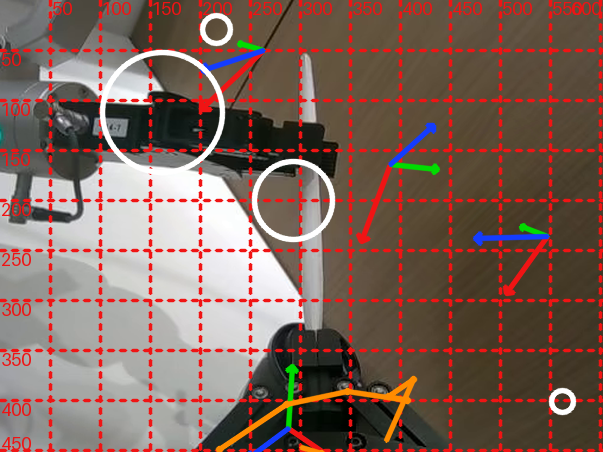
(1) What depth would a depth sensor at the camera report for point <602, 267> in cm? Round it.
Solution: approx. 41 cm
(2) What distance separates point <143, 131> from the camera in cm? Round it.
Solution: approx. 23 cm
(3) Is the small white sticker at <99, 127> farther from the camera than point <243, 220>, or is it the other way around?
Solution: point <243, 220>
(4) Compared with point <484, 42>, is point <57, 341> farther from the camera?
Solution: no
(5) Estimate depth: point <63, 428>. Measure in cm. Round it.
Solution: approx. 34 cm
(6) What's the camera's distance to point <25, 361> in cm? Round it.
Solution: approx. 36 cm
